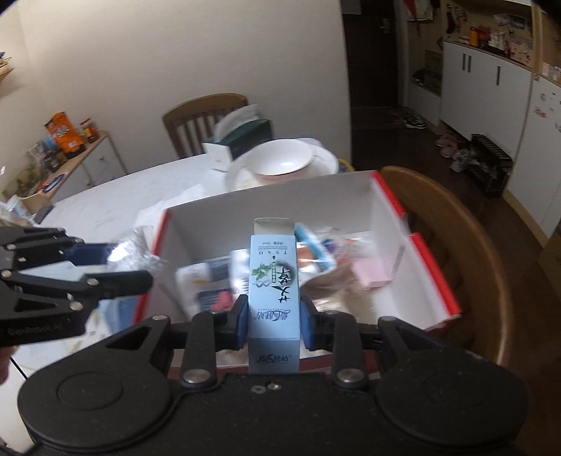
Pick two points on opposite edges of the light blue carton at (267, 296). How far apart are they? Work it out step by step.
True size ≈ 2.7 cm
Opposite edges: (249, 296), (299, 296)
Apparent size = 299 - 249 = 50 px
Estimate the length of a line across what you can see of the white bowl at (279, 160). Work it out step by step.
True size ≈ 11.5 cm
Opposite edges: (245, 165), (315, 155)
Apparent size = √((315 - 245)² + (165 - 155)²) = 71 px
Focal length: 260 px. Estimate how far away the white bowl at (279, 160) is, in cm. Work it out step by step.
Distance = focal length · true size / apparent size = 260 · 11.5 / 71 = 42.1 cm
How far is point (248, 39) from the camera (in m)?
0.92
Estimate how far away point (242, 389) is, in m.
0.05
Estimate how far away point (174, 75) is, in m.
1.00
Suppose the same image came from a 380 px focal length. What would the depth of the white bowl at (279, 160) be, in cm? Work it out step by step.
Distance = focal length · true size / apparent size = 380 · 11.5 / 71 = 61.5 cm
